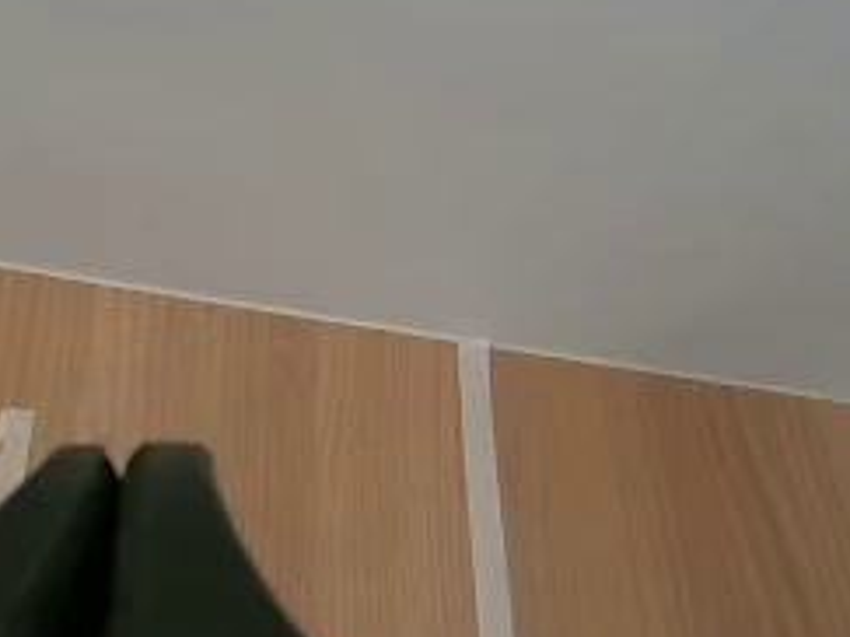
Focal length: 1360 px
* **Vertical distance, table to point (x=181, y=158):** 8cm.
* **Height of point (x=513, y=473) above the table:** 0cm.
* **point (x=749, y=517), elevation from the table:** 0cm.
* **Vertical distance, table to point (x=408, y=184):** 8cm.
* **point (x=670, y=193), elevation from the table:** 10cm.
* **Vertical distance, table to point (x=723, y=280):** 6cm.
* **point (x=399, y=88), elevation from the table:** 13cm.
